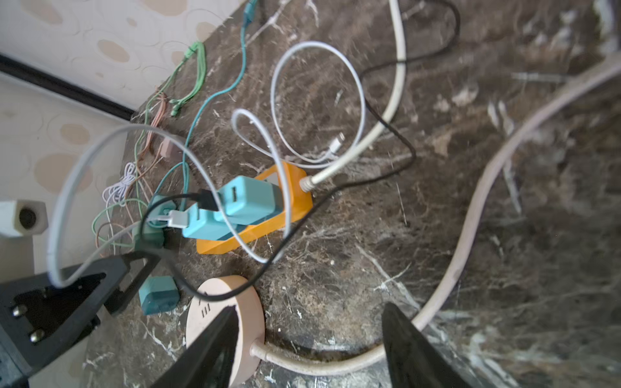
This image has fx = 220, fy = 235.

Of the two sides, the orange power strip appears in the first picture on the left.
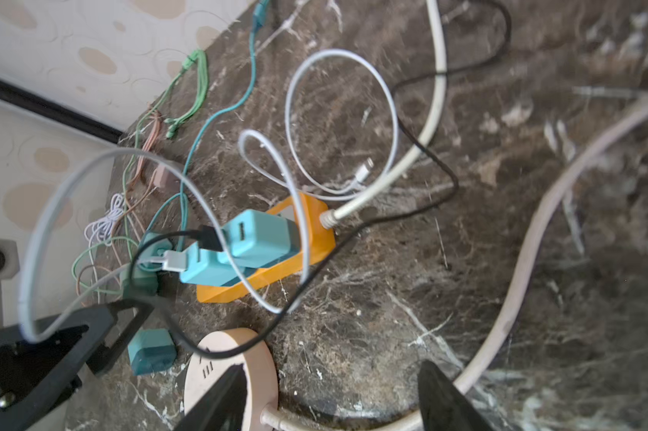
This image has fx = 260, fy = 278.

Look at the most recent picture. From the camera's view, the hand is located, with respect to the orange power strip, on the right.
